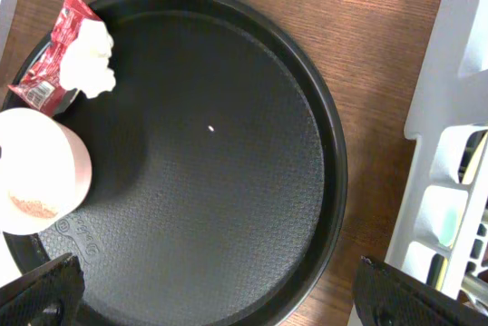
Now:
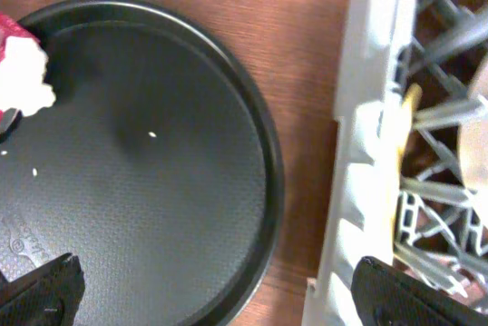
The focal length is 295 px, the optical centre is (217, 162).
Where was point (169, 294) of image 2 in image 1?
[210, 292]
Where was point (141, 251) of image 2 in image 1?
[186, 245]
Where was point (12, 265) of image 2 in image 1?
[55, 244]
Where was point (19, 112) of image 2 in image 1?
[80, 93]
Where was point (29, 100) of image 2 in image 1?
[92, 83]
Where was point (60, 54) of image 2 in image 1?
[125, 40]
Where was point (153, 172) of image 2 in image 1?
[208, 169]
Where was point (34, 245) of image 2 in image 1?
[79, 227]
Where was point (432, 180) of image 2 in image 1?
out of view
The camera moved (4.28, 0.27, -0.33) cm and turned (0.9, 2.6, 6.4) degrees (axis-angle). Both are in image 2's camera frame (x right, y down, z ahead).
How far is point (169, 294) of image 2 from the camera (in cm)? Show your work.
Match in image 1: (210, 292)
Lens distortion: small
With the camera's turn undone = (210, 292) rotated by (-0.9, -2.6, -6.4) degrees = (211, 298)
Parallax in x = 211 - 169 = 42 px
Pixels from centre = 211 - 217 = -6 px
Depth = (focal length * move right - pixels from centre * move ahead) / parallax = (295 * 4.28 - (-6) * (-0.33)) / 42 = (1262.6 - 1.98) / 42 = 1260.62 / 42 = 30.0 cm
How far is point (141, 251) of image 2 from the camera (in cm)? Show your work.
Match in image 1: (186, 245)
Lens distortion: small
With the camera's turn undone = (186, 245) rotated by (-0.9, -2.6, -6.4) degrees = (182, 254)
Parallax in x = 182 - 141 = 41 px
Pixels from centre = 182 - 217 = -35 px
Depth = (focal length * move right - pixels from centre * move ahead) / parallax = (295 * 4.28 - (-35) * (-0.33)) / 41 = (1262.6 - 11.55) / 41 = 1251.05 / 41 = 30.5 cm
